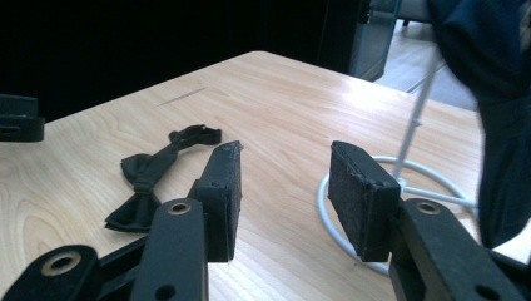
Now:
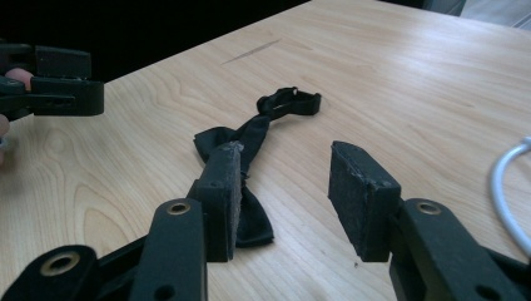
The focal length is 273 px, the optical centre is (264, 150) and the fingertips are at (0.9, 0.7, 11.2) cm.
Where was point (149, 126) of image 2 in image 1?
[87, 154]
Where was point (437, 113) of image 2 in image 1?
[303, 142]
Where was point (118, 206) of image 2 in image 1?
[54, 213]
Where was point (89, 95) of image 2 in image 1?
[32, 127]
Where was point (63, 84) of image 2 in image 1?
[10, 118]
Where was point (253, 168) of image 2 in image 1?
[164, 183]
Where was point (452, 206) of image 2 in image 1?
[294, 201]
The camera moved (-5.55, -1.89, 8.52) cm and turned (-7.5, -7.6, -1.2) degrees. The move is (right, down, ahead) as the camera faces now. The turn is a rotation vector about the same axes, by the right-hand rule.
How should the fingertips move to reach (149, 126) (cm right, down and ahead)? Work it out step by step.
Same point in image 1: (87, 154)
Lens distortion: small, but the parallax is too slight for a reliable depth
Estimated depth ≈ 24.9 cm
Right of the camera = (x − centre x) × depth / focal length = (149 − 264) × 24.9 / 273 = -10.5 cm
Down from the camera = (y − centre y) × depth / focal length = (126 − 150) × 24.9 / 273 = -2.2 cm
Offset = (right, down, depth) − fingertips = (-10.5, -2.2, 24.9) − (0.9, 0.7, 11.2) = (-11.4, -2.9, 13.7) cm
Is that point where the fingertips would close? no
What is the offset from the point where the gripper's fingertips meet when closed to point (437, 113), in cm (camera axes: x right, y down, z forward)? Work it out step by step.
Same point in image 1: (303, 142)
Lens distortion: small
Corrected for the turn = (303, 142) rotated by (7.5, 7.6, 1.2) degrees = (342, 106)
Parallax in x = 342 − 437 = -95 px
Pixels from centre = 342 − 264 = 78 px
Depth = (focal length × move right − pixels from centre × move ahead) / parallax = (273 × (-5.55) − 78 × 8.52) / (-95) = (-1515.15 − 664.56) / (-95) = -2179.71 / (-95) = 22.9 cm
Right of the camera = (x − centre x) × depth / focal length = (437 − 264) × 22.9 / 273 = 14.5 cm
Down from the camera = (y − centre y) × depth / focal length = (113 − 150) × 22.9 / 273 = -3.1 cm
Offset = (right, down, depth) − fingertips = (14.5, -3.1, 22.9) − (0.9, 0.7, 11.2) = (13.6, -3.8, 11.7) cm
Is that point where the fingertips would close? no
